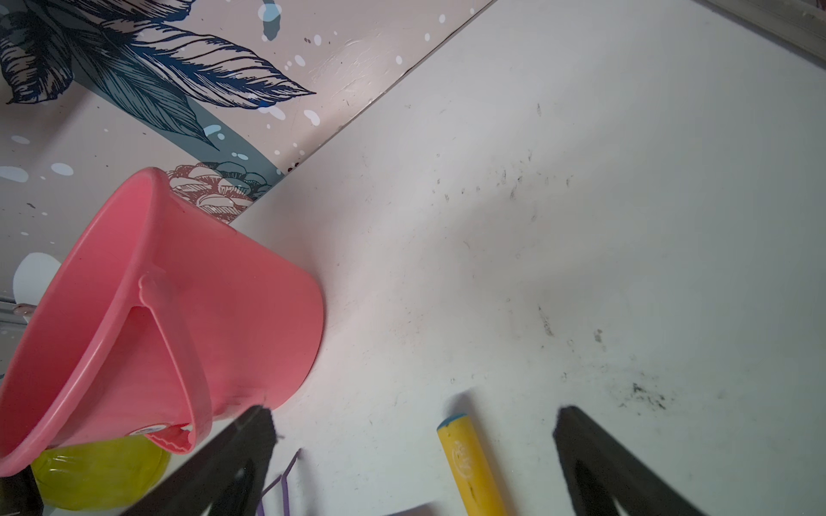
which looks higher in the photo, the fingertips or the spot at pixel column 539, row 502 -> the fingertips
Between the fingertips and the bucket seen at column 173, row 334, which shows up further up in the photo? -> the bucket seen at column 173, row 334
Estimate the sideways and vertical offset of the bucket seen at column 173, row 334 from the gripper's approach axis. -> 0.148 m to the left and 0.031 m down
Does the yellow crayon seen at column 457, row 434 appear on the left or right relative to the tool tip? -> right
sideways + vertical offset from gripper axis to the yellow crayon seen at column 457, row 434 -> 0.028 m to the right and 0.104 m down
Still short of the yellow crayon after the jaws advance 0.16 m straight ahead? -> no
